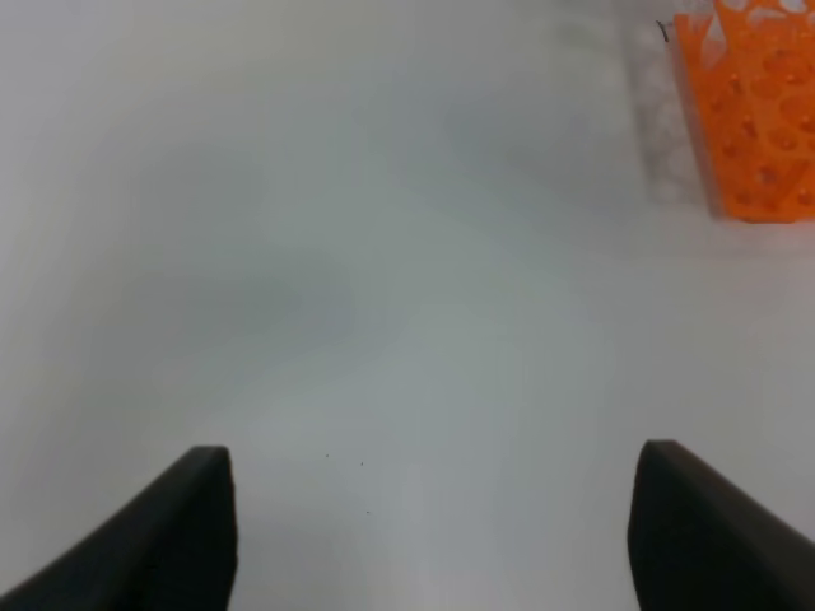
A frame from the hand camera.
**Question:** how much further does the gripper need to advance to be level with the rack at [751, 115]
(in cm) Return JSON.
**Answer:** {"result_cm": 33.6}

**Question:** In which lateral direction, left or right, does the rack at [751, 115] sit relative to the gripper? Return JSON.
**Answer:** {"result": "right"}

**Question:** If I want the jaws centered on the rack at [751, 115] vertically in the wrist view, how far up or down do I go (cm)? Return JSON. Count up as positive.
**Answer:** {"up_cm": 0.6}

